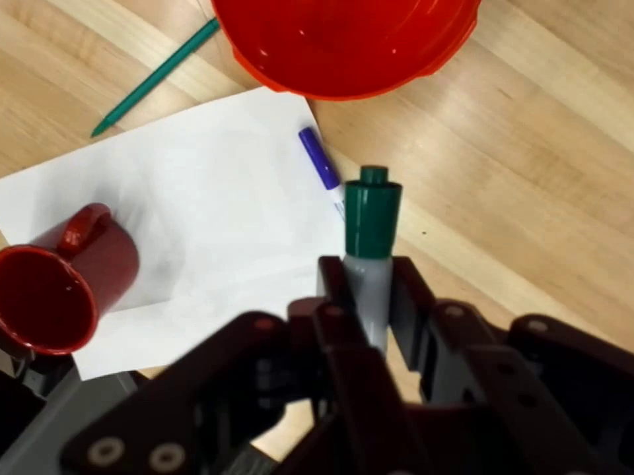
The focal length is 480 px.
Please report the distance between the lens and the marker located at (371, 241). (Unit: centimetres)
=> 16 centimetres
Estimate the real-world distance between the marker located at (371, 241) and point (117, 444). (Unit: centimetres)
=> 10 centimetres
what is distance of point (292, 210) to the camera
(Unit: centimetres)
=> 37 centimetres
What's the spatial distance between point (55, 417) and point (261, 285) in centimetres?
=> 113 centimetres
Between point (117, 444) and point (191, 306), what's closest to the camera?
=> point (117, 444)
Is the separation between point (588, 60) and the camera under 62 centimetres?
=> yep
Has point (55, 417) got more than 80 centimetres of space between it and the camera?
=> yep
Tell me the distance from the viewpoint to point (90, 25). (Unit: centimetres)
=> 33 centimetres
